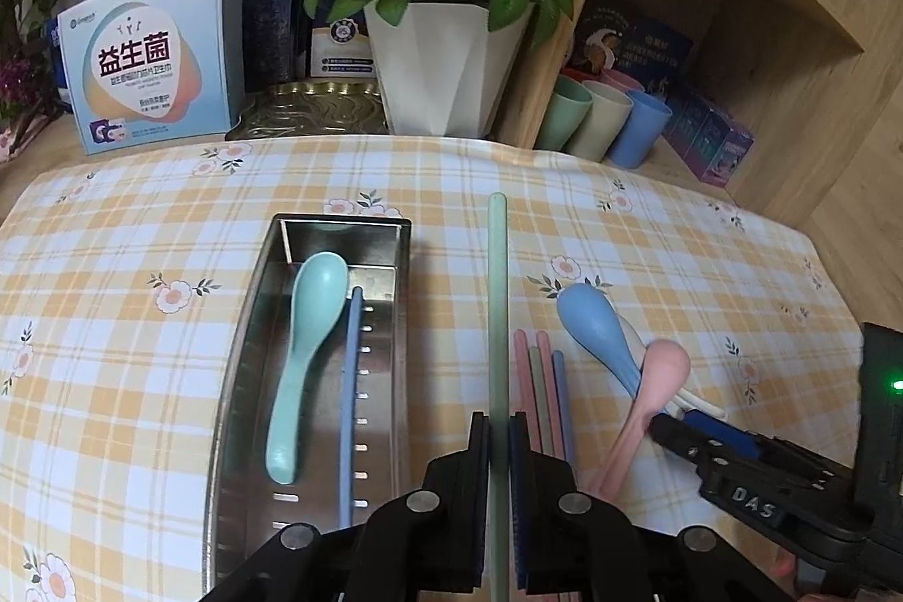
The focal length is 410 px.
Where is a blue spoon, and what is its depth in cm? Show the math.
Pixel: (586, 312)
Opposite edges: (562, 290), (635, 363)
Apparent span = √((635 − 562)² + (363 − 290)²) = 103 px
Physical span ≈ 7.5 cm
Distance = focal length × physical span ÷ apparent span = 410 × 7.5 ÷ 103 = 29.9 cm
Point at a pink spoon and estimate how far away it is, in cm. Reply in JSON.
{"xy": [667, 366], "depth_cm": 27.8}
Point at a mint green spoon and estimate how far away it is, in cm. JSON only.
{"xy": [320, 285], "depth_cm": 24.4}
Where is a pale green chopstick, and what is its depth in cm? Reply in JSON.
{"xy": [497, 204], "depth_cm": 15.6}
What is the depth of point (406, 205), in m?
0.337
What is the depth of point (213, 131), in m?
0.385
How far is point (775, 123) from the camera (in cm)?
48.3
